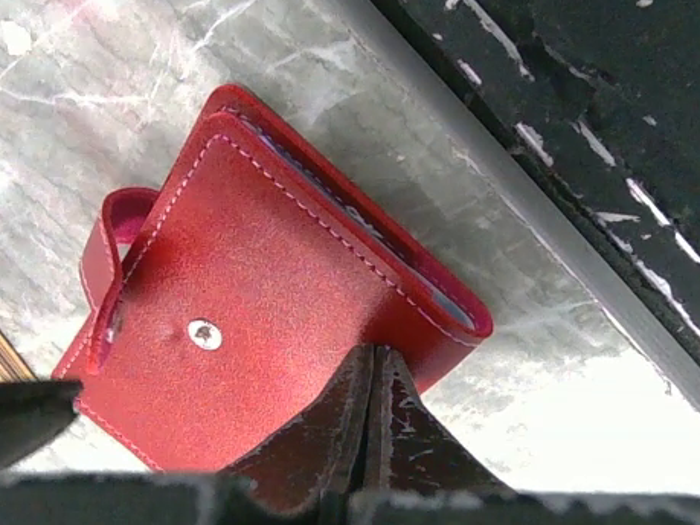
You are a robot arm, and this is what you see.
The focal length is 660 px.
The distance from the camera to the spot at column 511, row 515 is 1.3 inches.
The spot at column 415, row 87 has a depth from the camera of 5.3 inches.
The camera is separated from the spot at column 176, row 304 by 6.1 inches.
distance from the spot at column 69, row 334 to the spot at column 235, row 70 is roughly 4.8 inches
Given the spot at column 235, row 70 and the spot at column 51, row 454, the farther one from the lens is the spot at column 51, row 454.
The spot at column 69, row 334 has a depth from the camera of 8.9 inches.
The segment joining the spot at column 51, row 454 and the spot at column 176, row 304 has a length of 6.0 inches.
